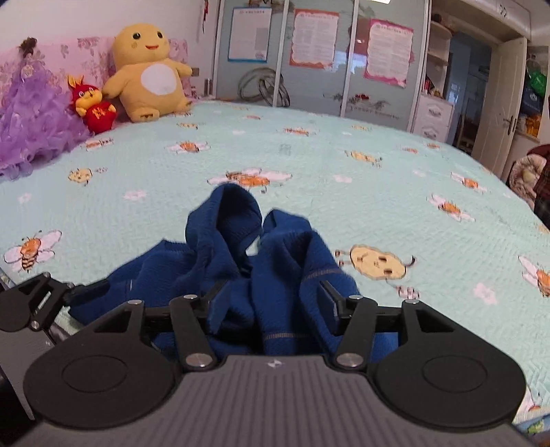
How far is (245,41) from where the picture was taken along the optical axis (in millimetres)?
2081

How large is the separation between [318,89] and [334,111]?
272mm

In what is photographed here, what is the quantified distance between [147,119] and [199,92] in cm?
115.8

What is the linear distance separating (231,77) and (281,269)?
8.649ft

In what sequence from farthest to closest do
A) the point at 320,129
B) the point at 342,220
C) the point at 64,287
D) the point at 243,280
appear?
the point at 320,129
the point at 342,220
the point at 243,280
the point at 64,287

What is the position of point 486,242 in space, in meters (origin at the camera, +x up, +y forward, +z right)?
(-0.043, 0.443, 0.482)

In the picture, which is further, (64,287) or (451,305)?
(451,305)

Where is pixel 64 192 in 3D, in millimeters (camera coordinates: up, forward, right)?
(77, 464, -517)

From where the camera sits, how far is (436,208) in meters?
0.552

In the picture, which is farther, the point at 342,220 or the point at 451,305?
the point at 342,220

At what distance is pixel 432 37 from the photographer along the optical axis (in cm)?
177.0

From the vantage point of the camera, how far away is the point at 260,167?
649 mm

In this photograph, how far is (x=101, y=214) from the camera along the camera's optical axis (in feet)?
1.335

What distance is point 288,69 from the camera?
2174 mm

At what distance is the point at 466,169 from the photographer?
3.112ft

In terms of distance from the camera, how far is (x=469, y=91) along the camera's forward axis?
3033 millimetres

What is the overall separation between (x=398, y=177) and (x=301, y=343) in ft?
2.207

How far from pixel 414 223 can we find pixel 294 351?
419 millimetres

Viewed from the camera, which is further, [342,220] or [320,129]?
[320,129]

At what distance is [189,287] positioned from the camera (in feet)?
0.677

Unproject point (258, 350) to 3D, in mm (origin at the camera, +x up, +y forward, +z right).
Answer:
(-108, 201, -15)

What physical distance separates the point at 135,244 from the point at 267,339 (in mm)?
273

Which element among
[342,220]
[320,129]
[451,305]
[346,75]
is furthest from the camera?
[346,75]
